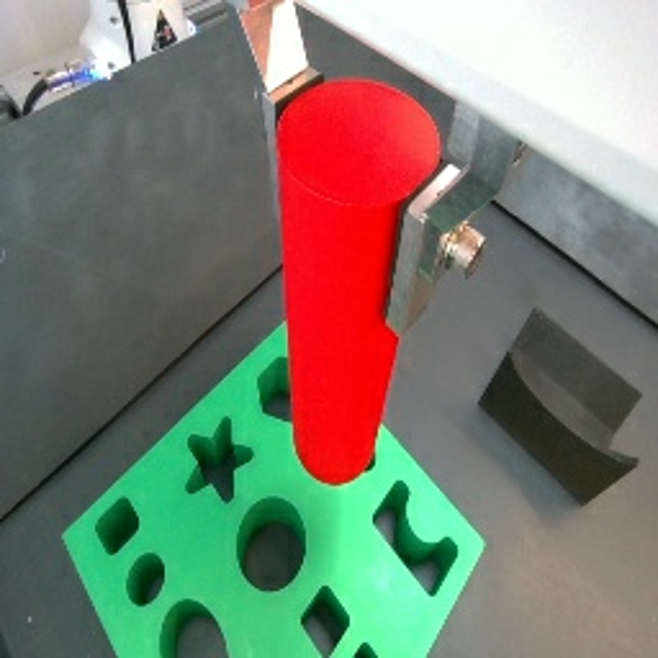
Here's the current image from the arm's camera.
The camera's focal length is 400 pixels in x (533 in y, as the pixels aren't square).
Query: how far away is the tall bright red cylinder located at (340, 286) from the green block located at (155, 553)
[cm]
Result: Around 25.0 centimeters.
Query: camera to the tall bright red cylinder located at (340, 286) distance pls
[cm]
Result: 13.1 centimeters.
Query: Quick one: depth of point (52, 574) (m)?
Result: Looks like 0.330 meters.
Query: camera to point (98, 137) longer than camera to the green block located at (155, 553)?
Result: Yes.
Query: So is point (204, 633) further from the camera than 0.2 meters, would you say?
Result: Yes.
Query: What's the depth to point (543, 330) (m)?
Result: Approximately 0.440 meters.
